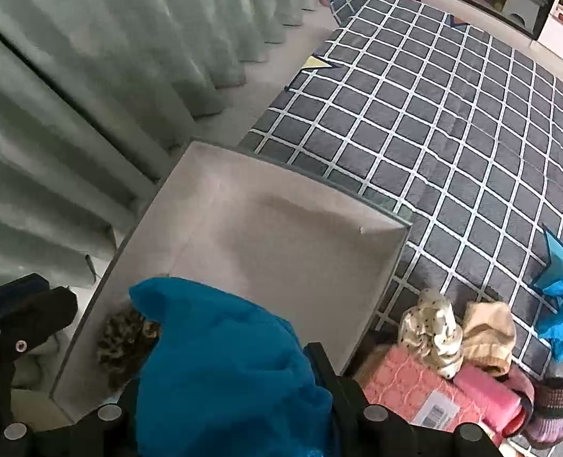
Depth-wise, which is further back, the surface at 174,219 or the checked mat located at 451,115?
The checked mat located at 451,115 is the farther one.

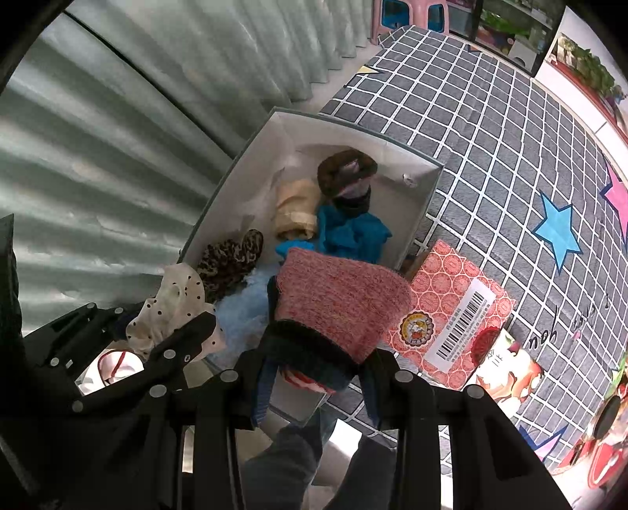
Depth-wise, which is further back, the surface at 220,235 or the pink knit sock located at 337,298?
The surface at 220,235 is the farther one.

